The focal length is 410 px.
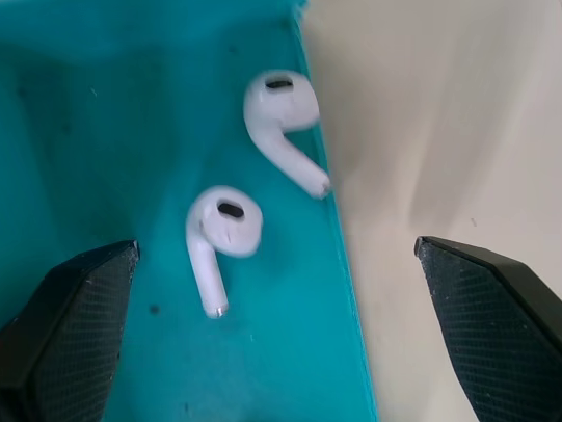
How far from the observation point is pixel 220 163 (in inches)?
4.77

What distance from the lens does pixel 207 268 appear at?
0.373 ft

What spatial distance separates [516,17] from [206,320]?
0.467 feet

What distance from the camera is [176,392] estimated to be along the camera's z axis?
0.413 ft

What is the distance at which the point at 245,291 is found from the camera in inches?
4.93

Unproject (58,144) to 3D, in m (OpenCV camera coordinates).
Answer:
(-0.064, -0.019, 0.114)

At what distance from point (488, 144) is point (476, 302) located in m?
0.081

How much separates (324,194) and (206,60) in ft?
0.173

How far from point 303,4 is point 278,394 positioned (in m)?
0.121

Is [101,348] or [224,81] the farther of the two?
[224,81]

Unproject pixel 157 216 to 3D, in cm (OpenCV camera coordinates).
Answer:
(-3.7, 0.2, 11.9)

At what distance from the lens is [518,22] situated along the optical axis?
0.141 m

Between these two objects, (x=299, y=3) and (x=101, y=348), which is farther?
(x=299, y=3)

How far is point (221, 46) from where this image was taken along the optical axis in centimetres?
12.0

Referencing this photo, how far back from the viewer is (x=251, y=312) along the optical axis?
127 mm

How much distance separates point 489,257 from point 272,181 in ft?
0.208

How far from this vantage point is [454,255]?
89mm

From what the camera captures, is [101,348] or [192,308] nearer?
[101,348]

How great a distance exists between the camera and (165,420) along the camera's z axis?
126 mm

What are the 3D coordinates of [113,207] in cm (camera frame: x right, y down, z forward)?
(-4.9, -0.1, 11.7)

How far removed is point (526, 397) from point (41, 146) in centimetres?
12.7
